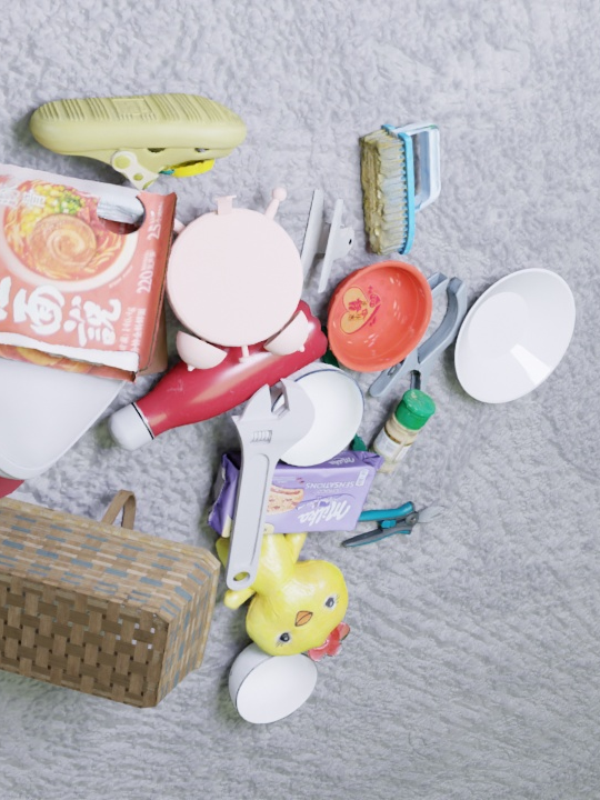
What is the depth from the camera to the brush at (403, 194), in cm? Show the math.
Opposite edges: (398, 127), (404, 254)
Physical size across the view ~ 13.2 cm
Size in the image = sqrt((404 - 398)**2 + (254 - 127)**2) = 127 px
Focal length ~ 1020 px
Depth = focal length * physical size / size in the image = 1020 * 13.2 / 127 = 106.0 cm
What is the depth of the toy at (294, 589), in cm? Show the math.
Opposite edges: (282, 533), (282, 656)
Physical size across the view ~ 14.7 cm
Size in the image = 656 - 533 = 123 px
Depth = focal length * physical size / size in the image = 1020 * 14.7 / 123 = 121.9 cm
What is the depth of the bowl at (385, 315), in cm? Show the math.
Opposite edges: (379, 262), (379, 372)
Physical size across the view ~ 12.0 cm
Size in the image = 372 - 262 = 110 px
Depth = focal length * physical size / size in the image = 1020 * 12.0 / 110 = 111.3 cm
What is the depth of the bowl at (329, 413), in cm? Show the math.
Opposite edges: (318, 360), (318, 464)
Physical size across the view ~ 11.5 cm
Size in the image = 464 - 360 = 104 px
Depth = focal length * physical size / size in the image = 1020 * 11.5 / 104 = 112.8 cm
